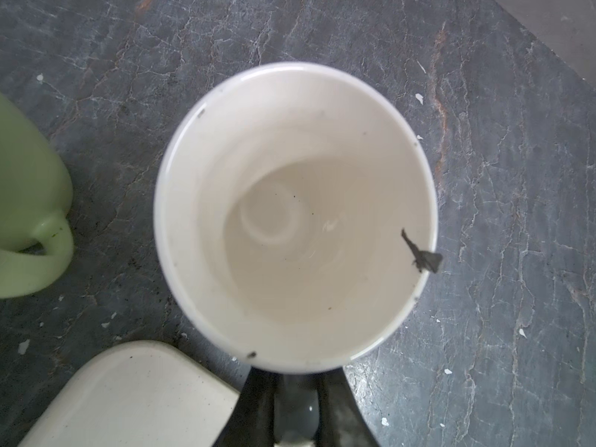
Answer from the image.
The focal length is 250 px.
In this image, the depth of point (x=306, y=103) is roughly 0.084 metres.
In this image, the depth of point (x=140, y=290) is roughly 0.151 metres.
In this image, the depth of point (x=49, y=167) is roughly 0.119 metres.
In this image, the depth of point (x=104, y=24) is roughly 0.172 metres.
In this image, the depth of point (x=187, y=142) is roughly 0.068 metres.
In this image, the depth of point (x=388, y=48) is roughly 0.229 metres.
